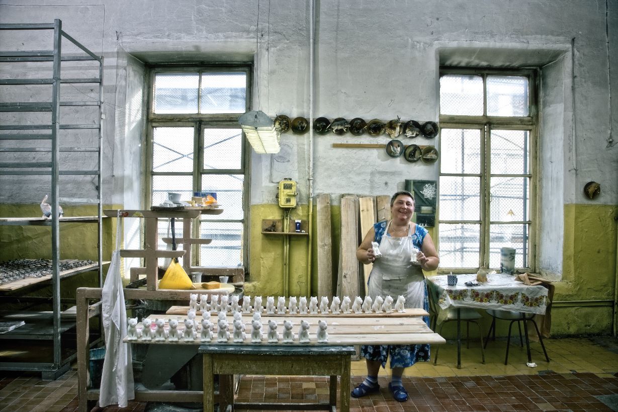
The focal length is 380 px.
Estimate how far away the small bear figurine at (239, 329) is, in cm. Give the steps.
Endpoints: (238, 320), (239, 342)
True size ~ 14.5 cm
Size in the image = sqrt((239 - 238)**2 + (342 - 320)**2) = 22 px
Distance from the camera = focal length * true size / size in the image = 380 * 14.5 / 22 = 250.5 cm
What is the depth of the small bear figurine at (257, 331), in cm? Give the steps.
Endpoints: (256, 320), (256, 342)
True size ~ 14.5 cm
Size in the image = 342 - 320 = 22 px
Distance from the camera = focal length * true size / size in the image = 380 * 14.5 / 22 = 250.5 cm
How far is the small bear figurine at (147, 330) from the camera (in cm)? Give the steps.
Endpoints: (146, 318), (147, 340)
True size ~ 14.7 cm
Size in the image = sqrt((147 - 146)**2 + (340 - 318)**2) = 22 px
Distance from the camera = focal length * true size / size in the image = 380 * 14.7 / 22 = 253.9 cm
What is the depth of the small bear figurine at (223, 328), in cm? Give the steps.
Endpoints: (223, 311), (223, 342)
True size ~ 19.8 cm
Size in the image = 342 - 311 = 31 px
Distance from the camera = focal length * true size / size in the image = 380 * 19.8 / 31 = 242.7 cm
